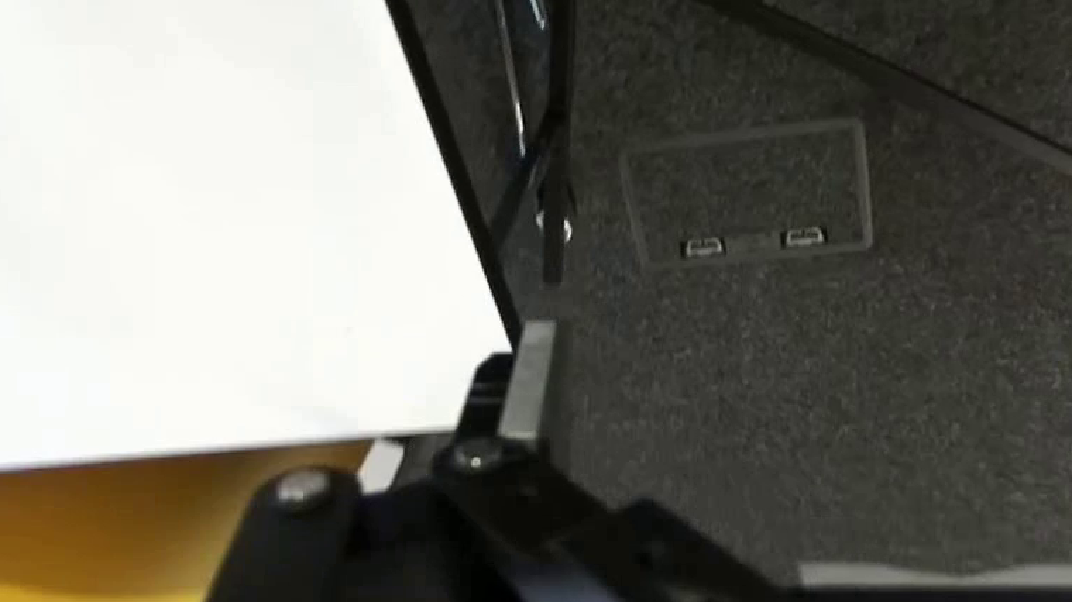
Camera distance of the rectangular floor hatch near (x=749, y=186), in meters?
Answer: About 1.377 meters from the camera.
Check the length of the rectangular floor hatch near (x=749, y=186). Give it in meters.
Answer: Around 0.348 meters long.
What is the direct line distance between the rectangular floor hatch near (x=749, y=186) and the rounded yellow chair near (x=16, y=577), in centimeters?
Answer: Roughly 95.7 centimeters.
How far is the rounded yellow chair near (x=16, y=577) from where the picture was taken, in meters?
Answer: Maybe 0.863 meters.
